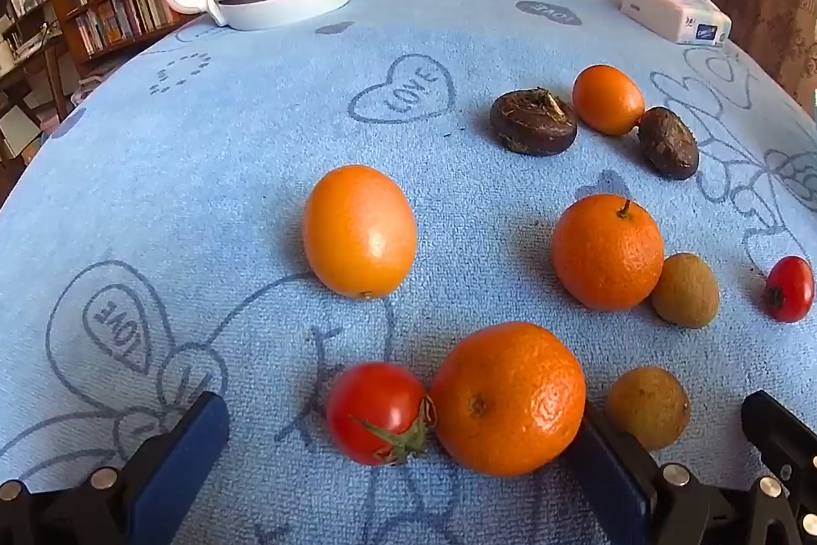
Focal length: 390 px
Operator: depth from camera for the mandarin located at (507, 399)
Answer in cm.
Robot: That's 8 centimetres.
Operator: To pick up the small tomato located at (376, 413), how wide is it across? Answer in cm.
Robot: Just about 3 centimetres.
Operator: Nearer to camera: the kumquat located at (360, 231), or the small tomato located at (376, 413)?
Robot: The small tomato is the nearer one.
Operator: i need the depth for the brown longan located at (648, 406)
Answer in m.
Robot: Estimated at 0.08 metres.
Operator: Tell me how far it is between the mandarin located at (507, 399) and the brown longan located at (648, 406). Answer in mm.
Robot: ~45 millimetres
